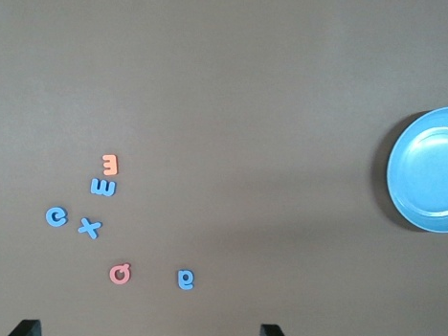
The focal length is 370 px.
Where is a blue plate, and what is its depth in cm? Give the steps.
Location: (432, 173)
Endpoints: (432, 111), (432, 231)
Size in pixels = 231 - 111 = 120 px
True size ≈ 18.9 cm
Depth = focal length * true size / size in pixels = 370 * 18.9 / 120 = 58.3 cm
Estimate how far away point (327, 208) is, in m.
0.608
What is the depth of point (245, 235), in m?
0.613
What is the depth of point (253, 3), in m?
0.564
